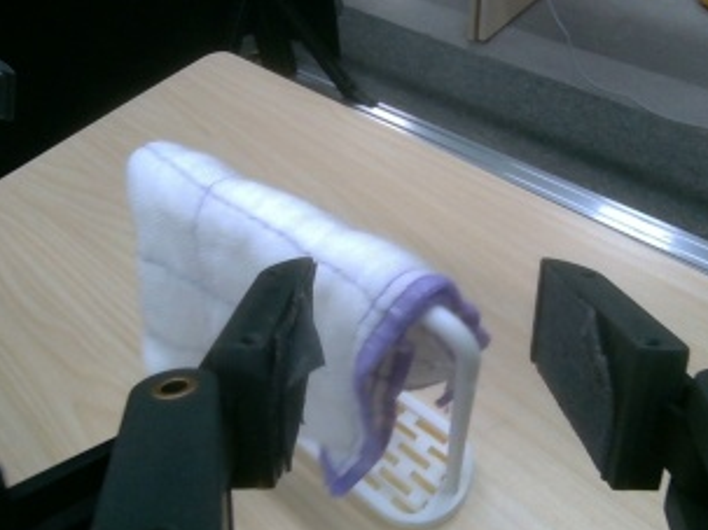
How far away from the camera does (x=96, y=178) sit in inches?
19.75

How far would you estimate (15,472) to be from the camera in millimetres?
337

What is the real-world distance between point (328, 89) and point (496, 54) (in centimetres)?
55.6

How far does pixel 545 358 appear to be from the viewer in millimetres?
96

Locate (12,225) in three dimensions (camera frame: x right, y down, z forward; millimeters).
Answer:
(-312, -36, 477)

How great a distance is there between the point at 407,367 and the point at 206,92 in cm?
48.7

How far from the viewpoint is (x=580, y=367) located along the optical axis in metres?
0.08

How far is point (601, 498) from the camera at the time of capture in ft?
0.93

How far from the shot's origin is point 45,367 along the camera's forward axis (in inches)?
15.03

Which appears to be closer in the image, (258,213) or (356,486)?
(258,213)

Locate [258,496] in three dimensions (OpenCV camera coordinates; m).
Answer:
(-0.057, 0.139, 0.309)

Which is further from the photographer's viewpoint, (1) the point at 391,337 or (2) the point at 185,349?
(2) the point at 185,349

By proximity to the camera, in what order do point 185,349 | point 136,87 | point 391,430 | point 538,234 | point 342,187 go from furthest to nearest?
point 136,87, point 342,187, point 538,234, point 185,349, point 391,430

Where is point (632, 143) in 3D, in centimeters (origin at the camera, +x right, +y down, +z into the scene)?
(74.0, -32.3, 130.9)

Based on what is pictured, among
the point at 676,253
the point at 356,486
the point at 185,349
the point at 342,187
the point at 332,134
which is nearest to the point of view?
the point at 185,349

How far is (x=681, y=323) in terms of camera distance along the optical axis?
0.34 metres

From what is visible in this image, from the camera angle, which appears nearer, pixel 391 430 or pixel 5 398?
pixel 391 430

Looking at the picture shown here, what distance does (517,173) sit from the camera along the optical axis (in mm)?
1269

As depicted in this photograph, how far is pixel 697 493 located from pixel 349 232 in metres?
0.12

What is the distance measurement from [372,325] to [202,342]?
10.0 centimetres

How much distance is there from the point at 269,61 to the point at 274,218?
1.55 meters

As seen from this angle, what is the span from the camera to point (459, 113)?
1457mm

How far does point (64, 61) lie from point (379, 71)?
2.993 ft
